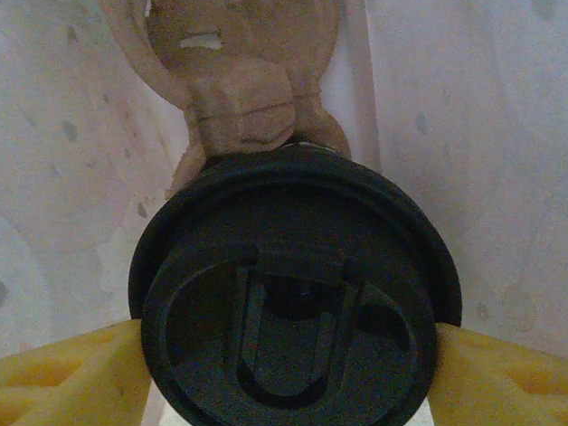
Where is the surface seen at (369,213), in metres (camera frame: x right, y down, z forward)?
(0.022, 0.000, 0.092)

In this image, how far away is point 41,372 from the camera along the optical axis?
0.233 feet

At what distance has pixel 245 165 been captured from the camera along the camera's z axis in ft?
0.297

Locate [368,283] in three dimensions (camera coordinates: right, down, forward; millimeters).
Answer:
(18, 15, 77)

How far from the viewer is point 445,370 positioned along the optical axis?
0.080m

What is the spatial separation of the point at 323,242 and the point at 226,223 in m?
0.023

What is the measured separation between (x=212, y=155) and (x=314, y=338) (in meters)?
0.069

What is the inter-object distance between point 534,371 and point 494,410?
0.050 ft

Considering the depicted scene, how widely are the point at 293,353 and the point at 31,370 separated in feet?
0.180

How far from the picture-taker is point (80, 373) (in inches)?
2.59

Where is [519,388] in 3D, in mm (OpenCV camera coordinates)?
(41, 31, 61)

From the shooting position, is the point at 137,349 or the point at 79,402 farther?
the point at 137,349

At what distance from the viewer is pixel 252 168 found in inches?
3.53

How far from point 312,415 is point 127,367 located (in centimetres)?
4.8

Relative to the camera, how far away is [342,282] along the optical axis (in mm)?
77

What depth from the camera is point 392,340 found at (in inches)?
3.24

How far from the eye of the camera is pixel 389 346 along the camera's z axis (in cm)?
8.3

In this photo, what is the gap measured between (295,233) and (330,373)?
0.037 m

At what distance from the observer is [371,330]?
8.2cm

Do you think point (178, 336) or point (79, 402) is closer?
point (79, 402)

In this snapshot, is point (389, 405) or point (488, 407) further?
point (389, 405)
